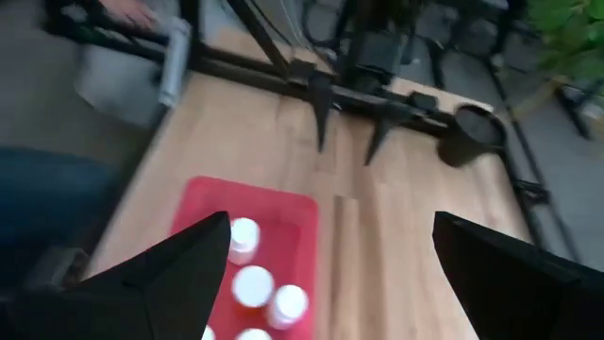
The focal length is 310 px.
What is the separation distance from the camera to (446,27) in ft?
10.012

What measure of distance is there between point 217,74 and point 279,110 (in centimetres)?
15.5

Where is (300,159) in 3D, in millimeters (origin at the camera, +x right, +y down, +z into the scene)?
(-13, -22, 572)

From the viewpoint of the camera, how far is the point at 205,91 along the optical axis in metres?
0.610

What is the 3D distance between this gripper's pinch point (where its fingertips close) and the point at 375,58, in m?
0.249

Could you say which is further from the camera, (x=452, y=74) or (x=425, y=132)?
(x=452, y=74)

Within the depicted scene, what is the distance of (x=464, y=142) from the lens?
61.0 centimetres

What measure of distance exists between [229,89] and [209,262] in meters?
0.594

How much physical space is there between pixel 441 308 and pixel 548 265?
0.475m

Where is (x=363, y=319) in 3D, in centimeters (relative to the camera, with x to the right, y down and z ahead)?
(8.0, 21.1, 43.2)

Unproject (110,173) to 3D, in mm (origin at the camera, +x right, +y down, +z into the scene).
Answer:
(-303, 4, 467)

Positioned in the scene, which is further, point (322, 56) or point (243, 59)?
point (322, 56)

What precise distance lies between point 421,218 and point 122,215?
0.493 metres

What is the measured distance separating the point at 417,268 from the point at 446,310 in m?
0.073

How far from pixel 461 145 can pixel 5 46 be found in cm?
179.6

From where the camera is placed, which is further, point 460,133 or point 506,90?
point 506,90

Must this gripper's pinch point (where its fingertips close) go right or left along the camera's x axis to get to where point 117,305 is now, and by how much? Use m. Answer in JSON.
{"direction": "left", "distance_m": 0.043}

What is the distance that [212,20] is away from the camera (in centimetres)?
71.8

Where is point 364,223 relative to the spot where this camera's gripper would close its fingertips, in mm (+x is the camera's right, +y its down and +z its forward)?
(88, 72, 418)

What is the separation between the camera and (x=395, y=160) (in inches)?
25.09

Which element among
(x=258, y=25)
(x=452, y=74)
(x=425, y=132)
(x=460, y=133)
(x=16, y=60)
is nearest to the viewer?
(x=258, y=25)

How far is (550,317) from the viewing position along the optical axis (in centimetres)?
6.2

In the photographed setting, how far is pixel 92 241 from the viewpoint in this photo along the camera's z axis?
0.398 metres

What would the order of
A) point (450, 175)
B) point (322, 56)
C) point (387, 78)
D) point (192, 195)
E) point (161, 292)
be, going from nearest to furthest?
point (161, 292)
point (387, 78)
point (192, 195)
point (450, 175)
point (322, 56)

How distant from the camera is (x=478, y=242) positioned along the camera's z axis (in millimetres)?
83

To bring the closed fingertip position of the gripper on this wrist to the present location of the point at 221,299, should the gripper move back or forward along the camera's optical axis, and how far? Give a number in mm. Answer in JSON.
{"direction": "forward", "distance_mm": 290}

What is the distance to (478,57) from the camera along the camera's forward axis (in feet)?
9.877
